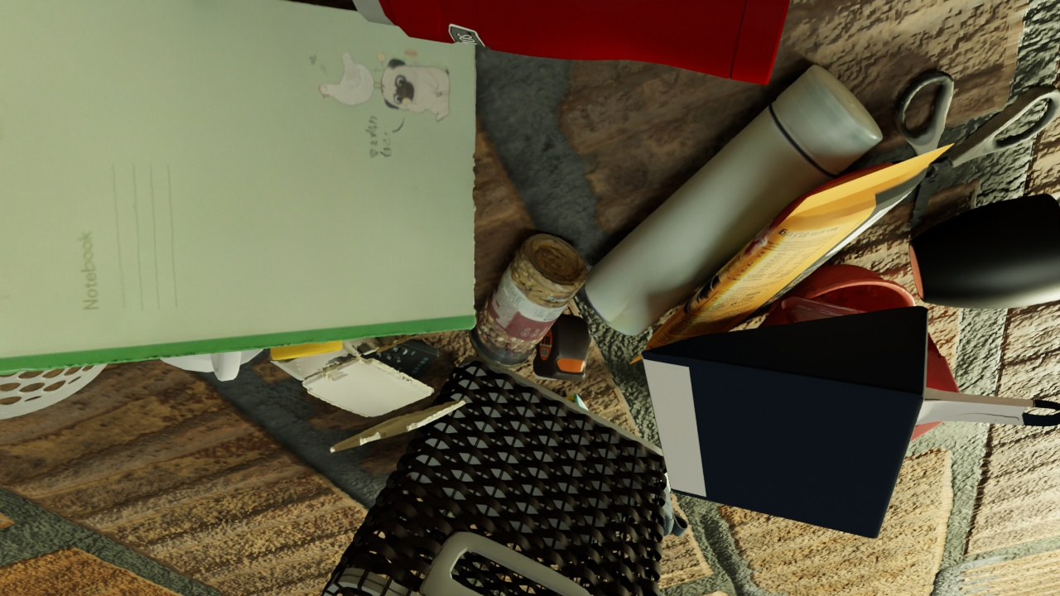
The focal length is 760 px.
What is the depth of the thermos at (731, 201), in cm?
54.5
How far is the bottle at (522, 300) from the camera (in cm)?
60.2
